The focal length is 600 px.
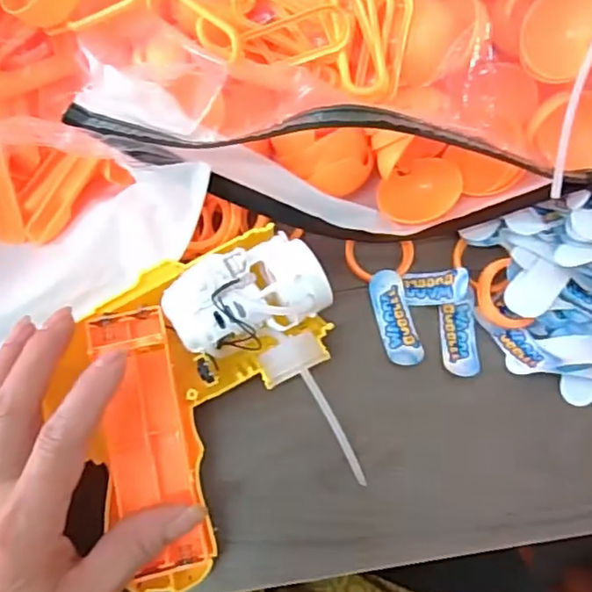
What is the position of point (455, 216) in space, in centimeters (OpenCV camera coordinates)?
(8.0, -4.0, 30.4)

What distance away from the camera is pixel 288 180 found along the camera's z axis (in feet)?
0.946

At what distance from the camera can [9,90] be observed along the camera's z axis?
30.9cm

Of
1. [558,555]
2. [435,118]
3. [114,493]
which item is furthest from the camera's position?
[558,555]

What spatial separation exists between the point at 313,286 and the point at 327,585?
0.180 metres

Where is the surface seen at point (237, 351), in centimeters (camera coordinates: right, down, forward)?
(-2.7, 2.6, 27.7)

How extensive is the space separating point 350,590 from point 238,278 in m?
0.185

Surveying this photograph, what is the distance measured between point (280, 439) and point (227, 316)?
2.67 inches

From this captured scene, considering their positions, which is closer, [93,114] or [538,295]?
[93,114]

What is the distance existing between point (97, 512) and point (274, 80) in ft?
0.668

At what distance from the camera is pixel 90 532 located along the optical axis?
241mm

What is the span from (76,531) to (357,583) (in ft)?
0.526

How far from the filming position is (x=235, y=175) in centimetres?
27.8

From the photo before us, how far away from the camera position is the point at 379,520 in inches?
10.92

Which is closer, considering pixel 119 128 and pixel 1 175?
pixel 119 128

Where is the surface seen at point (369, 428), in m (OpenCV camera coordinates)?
(0.035, 0.063, 0.288)

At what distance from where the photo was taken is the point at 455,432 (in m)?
0.291

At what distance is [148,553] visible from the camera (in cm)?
23.3

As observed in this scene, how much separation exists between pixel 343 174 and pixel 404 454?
140mm

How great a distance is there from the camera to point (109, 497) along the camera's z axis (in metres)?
0.252

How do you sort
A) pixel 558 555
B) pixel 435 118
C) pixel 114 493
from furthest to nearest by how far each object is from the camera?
1. pixel 558 555
2. pixel 435 118
3. pixel 114 493

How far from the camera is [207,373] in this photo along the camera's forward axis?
0.264 m

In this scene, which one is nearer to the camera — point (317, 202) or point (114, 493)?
point (114, 493)
